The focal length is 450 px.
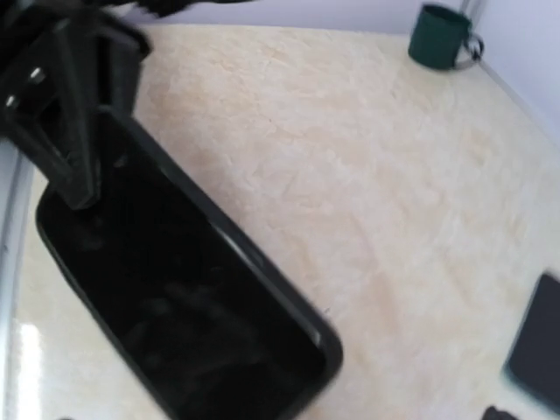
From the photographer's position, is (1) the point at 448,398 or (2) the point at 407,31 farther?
(2) the point at 407,31

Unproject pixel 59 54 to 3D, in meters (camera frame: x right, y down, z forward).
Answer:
(-0.092, -0.066, 0.172)

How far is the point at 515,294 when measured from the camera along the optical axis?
396mm

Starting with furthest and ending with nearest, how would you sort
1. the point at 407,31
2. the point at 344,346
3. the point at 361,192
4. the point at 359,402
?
the point at 407,31, the point at 361,192, the point at 344,346, the point at 359,402

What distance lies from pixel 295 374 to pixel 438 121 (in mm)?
523

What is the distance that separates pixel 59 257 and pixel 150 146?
69mm

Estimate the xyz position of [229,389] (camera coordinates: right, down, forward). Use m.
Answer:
(-0.016, 0.063, 0.149)

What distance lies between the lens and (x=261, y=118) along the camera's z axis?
51.0 cm

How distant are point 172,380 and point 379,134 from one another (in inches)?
17.11

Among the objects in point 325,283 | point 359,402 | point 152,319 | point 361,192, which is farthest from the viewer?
point 361,192

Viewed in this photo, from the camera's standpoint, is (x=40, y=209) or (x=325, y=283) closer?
(x=40, y=209)

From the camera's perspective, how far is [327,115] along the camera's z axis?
53.9cm

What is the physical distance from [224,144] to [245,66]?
17.6 cm

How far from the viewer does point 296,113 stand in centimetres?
52.9

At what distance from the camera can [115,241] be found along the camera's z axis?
0.177 metres

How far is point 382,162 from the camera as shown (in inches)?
19.48

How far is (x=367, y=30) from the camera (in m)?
0.788

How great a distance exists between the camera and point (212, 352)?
154 millimetres

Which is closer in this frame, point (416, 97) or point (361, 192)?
point (361, 192)

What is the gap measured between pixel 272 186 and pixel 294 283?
11.2 cm

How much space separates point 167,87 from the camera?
523 mm

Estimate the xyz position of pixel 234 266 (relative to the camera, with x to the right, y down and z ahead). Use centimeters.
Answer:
(-1.4, 1.9, 15.2)

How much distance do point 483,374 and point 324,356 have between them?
0.867 ft
